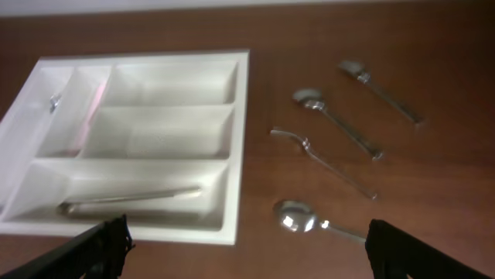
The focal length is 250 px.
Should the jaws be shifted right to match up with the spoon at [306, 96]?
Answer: yes
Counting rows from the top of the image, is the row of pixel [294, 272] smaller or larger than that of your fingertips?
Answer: larger
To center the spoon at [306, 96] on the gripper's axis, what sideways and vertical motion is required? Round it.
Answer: 4 inches right; 2 inches down
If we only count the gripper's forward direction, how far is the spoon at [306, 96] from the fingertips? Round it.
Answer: 15 inches
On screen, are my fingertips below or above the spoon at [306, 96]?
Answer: below
